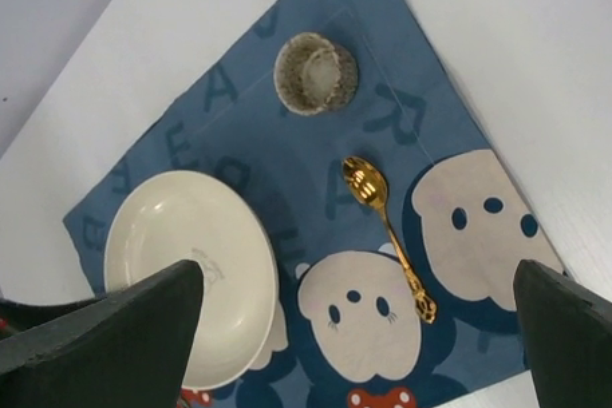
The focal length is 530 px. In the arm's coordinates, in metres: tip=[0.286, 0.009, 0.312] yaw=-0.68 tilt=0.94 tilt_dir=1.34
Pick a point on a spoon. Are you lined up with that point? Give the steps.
Spoon: pixel (367, 185)
Going straight down, the gripper lands at: (559, 205)
Gap right in the image ≈ -0.162 m
Gap up in the image ≈ 0.012 m
Image right, in the arm's axes = (cos(yaw), sin(yaw)) = (cos(-0.68), sin(-0.68)) = (0.778, -0.629)
Image up, in the arm's axes = (-sin(yaw), cos(yaw)) = (0.629, 0.778)
Move = gap right × image right + gap up × image up = -0.162 × (0.778, -0.629) + 0.012 × (0.629, 0.778) = (-0.118, 0.111) m
Goal = tip + move = (0.286, 0.009) + (-0.118, 0.111) = (0.168, 0.120) m
Distance to move = √((-0.118)² + 0.111²) = 0.162 m
Lined up (within 0.02 m)? 0.162 ≥ 0.02, so no
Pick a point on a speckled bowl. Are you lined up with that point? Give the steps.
Speckled bowl: pixel (314, 68)
Going straight down, the gripper lands at: (559, 205)
Gap right in the image ≈ -0.224 m
Gap up in the image ≈ 0.121 m
Image right, in the arm's axes = (cos(yaw), sin(yaw)) = (cos(-0.68), sin(-0.68)) = (0.778, -0.629)
Image up, in the arm's axes = (-sin(yaw), cos(yaw)) = (0.629, 0.778)
Move = gap right × image right + gap up × image up = -0.224 × (0.778, -0.629) + 0.121 × (0.629, 0.778) = (-0.098, 0.235) m
Goal = tip + move = (0.286, 0.009) + (-0.098, 0.235) = (0.188, 0.244) m
Distance to move = √((-0.098)² + 0.235²) = 0.255 m
Lined up (within 0.02 m)? 0.255 ≥ 0.02, so no
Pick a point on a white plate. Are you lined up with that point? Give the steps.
White plate: pixel (180, 216)
Going straight down, the gripper lands at: (559, 205)
Gap right in the image ≈ -0.340 m
Gap up in the image ≈ -0.022 m
Image right, in the arm's axes = (cos(yaw), sin(yaw)) = (cos(-0.68), sin(-0.68)) = (0.778, -0.629)
Image up, in the arm's axes = (-sin(yaw), cos(yaw)) = (0.629, 0.778)
Move = gap right × image right + gap up × image up = -0.340 × (0.778, -0.629) + (-0.022) × (0.629, 0.778) = (-0.278, 0.197) m
Goal = tip + move = (0.286, 0.009) + (-0.278, 0.197) = (0.008, 0.206) m
Distance to move = √((-0.278)² + 0.197²) = 0.341 m
Lined up (within 0.02 m)? 0.341 ≥ 0.02, so no
